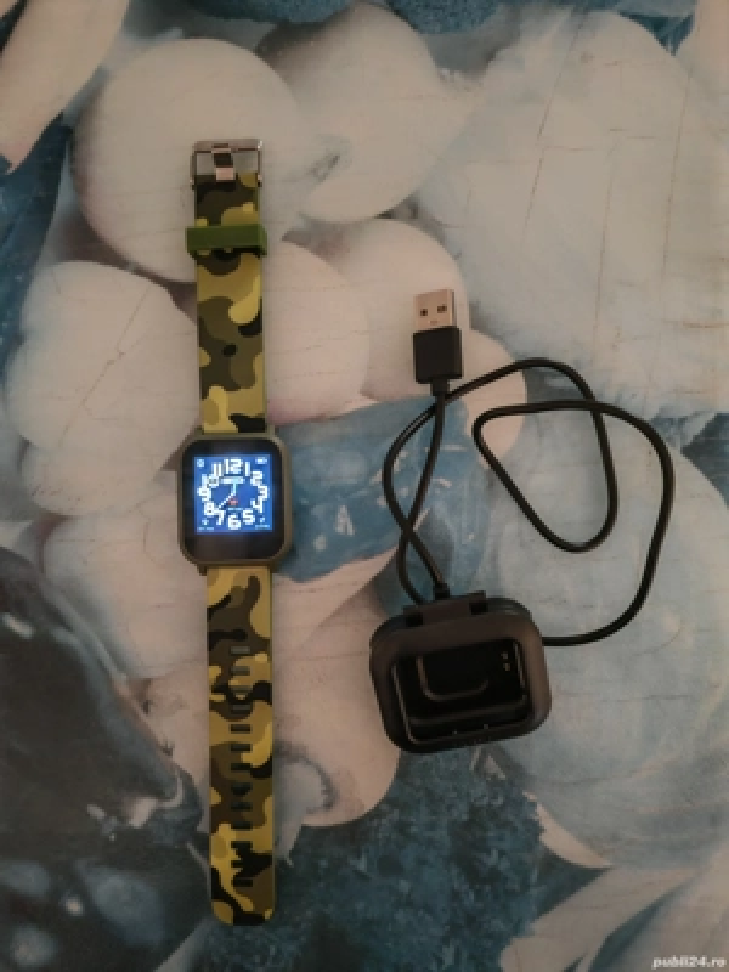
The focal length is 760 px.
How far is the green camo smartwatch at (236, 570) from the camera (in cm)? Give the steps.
Edges: (236, 142), (231, 922)
Actual span ≈ 24.0 cm
Span in the image = √((236 − 231)² + (922 − 142)²) = 780 px
Depth = focal length × actual span / span in the image = 760 × 24.0 / 780 = 23.4 cm
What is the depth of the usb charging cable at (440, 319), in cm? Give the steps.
Edges: (445, 288), (445, 598)
Actual span ≈ 9.6 cm
Span in the image = 598 − 288 = 310 px
Depth = focal length × actual span / span in the image = 760 × 9.6 / 310 = 23.5 cm
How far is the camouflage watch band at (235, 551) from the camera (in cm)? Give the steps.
Edges: (235, 142), (230, 926)
Actual span ≈ 24.2 cm
Span in the image = √((235 − 230)² + (926 − 142)²) = 784 px
Depth = focal length × actual span / span in the image = 760 × 24.2 / 784 = 23.5 cm
